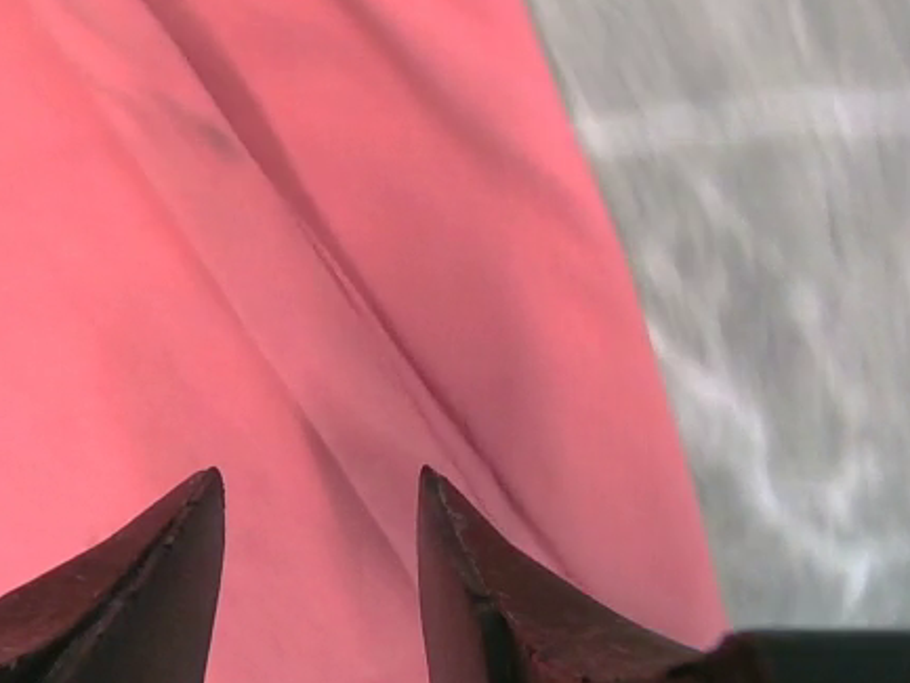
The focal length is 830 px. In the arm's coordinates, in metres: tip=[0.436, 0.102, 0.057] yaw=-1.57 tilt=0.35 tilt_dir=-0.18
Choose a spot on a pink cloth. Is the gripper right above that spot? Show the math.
Pink cloth: at (70, 198)
Spot straight below the gripper: (312, 395)
Error right in the image ≈ -0.046 m
Error up in the image ≈ 0.043 m
Image right, in the arm's axes = (cos(yaw), sin(yaw)) = (cos(-1.57), sin(-1.57)) = (0.001, -1.000)
Image up, in the arm's axes = (-sin(yaw), cos(yaw)) = (1.000, 0.001)
Move = error right × image right + error up × image up = -0.046 × (0.001, -1.000) + 0.043 × (1.000, 0.001) = (0.043, 0.046) m
New position = tip + move = (0.436, 0.102) + (0.043, 0.046) = (0.479, 0.148) m
Distance to move = √(0.043² + 0.046²) = 0.063 m
Lined up (within 0.02 m)? 0.063 ≥ 0.02, so no
